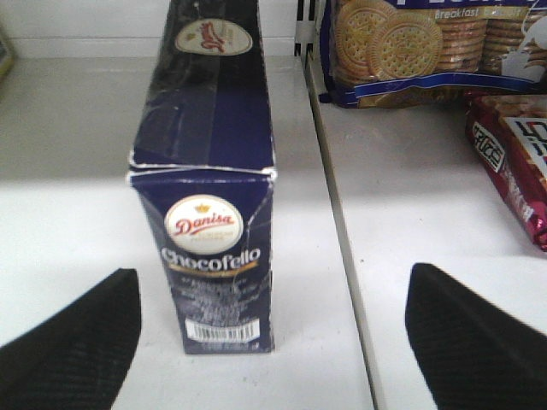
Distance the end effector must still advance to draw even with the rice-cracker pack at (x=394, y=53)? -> Approx. 0.227 metres.
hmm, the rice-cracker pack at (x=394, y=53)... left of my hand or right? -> Right!
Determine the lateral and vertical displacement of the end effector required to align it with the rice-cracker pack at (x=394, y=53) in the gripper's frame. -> Right: 0.092 metres, up: 0.054 metres.
